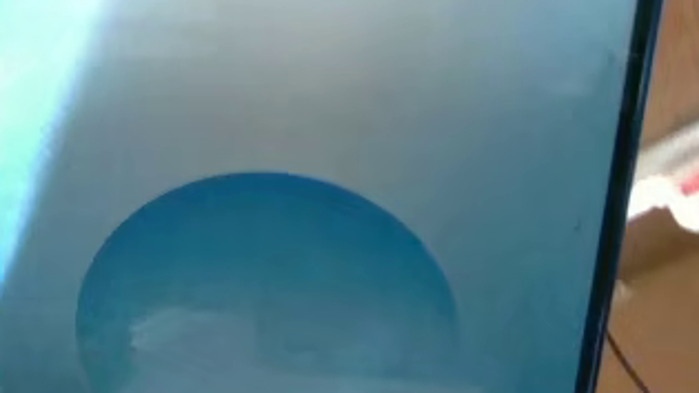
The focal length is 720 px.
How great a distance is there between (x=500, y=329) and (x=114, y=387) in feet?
0.148

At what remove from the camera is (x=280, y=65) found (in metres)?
0.069

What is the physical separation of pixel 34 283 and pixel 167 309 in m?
0.015

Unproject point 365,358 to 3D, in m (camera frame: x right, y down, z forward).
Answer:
(0.002, 0.018, 0.083)

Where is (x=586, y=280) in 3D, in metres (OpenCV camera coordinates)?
(0.025, 0.009, 0.079)

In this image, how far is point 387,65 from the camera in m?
0.070

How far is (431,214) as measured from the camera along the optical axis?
0.076m

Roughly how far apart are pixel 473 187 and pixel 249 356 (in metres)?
0.032

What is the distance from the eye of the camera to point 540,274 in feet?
0.259

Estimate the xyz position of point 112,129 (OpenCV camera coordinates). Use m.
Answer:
(-0.024, -0.007, 0.071)

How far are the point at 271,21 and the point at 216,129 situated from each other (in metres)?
0.012

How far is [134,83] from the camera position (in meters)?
0.069

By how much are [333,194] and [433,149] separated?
0.011 metres

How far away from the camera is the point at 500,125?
0.237 ft

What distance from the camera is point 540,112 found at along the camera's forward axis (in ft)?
0.236

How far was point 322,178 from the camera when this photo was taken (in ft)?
0.243

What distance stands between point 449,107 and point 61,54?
0.126 feet

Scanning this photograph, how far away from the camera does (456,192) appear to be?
0.075 metres
